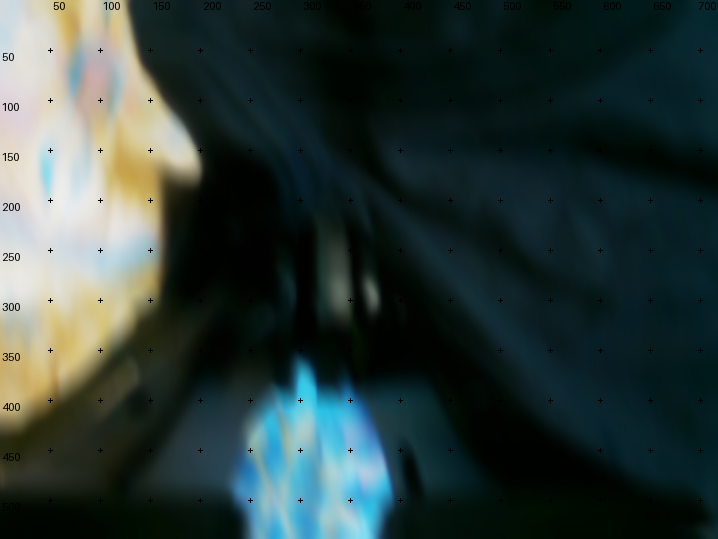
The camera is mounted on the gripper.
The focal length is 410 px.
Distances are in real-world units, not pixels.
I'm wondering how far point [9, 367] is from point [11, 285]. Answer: 23mm
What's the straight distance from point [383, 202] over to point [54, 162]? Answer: 83mm
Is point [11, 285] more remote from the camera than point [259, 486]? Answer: no
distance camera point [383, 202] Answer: 113mm
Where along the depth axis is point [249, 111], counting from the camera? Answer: 98mm
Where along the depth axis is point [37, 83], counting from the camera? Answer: 89mm
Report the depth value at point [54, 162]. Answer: 93mm
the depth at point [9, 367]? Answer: 99mm
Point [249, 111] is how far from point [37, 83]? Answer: 50mm
